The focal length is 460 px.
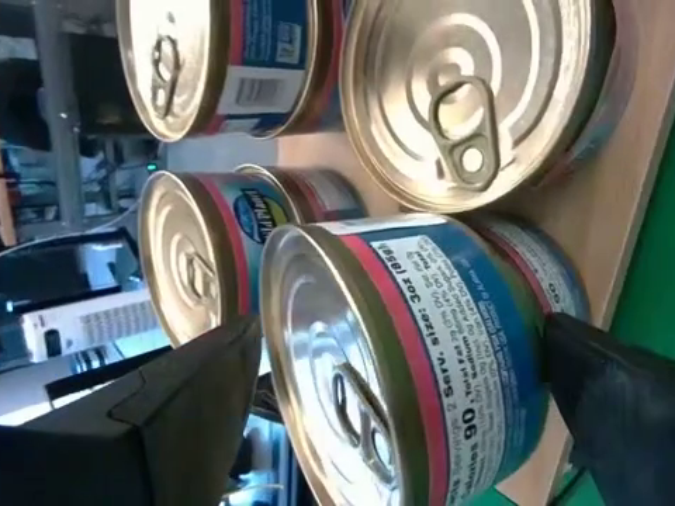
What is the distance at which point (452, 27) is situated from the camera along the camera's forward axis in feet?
0.398

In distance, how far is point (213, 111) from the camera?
6.35 inches

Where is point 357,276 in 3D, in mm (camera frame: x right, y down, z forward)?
(4, 5, 94)

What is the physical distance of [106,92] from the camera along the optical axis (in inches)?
92.58

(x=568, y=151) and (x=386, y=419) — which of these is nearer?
(x=386, y=419)

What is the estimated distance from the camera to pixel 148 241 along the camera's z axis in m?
0.220

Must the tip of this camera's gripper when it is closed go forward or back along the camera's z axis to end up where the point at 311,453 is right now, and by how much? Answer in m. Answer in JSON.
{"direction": "forward", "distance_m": 0.025}

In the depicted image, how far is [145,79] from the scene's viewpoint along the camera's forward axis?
0.188m

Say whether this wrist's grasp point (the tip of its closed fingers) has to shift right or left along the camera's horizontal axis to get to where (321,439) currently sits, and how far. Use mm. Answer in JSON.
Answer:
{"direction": "left", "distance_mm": 21}

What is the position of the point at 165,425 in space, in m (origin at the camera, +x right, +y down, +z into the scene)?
(-0.024, 0.024, 0.065)

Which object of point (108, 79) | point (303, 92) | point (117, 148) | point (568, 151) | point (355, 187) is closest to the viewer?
point (568, 151)

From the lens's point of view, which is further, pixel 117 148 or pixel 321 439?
pixel 117 148

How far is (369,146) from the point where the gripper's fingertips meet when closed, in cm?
7.1

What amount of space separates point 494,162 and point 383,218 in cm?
3.4

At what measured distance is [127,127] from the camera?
2447 millimetres

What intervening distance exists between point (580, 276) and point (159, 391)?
13.3 centimetres

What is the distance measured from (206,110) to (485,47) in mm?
94

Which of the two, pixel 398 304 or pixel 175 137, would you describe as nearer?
pixel 398 304

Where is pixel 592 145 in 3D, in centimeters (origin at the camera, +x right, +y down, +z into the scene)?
(7.8, -3.3, 13.5)

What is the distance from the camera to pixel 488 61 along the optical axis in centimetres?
11.5

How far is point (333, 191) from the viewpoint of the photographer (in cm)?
20.0

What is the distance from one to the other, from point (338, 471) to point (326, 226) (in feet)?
0.219

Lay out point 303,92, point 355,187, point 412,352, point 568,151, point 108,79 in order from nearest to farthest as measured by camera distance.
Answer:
point 412,352, point 568,151, point 303,92, point 355,187, point 108,79

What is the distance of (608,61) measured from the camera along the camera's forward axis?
10.3cm

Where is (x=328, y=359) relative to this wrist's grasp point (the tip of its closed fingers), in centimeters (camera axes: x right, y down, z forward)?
(-1.9, 0.6, 0.3)

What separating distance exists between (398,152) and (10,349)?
3419mm

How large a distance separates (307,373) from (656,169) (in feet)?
0.387
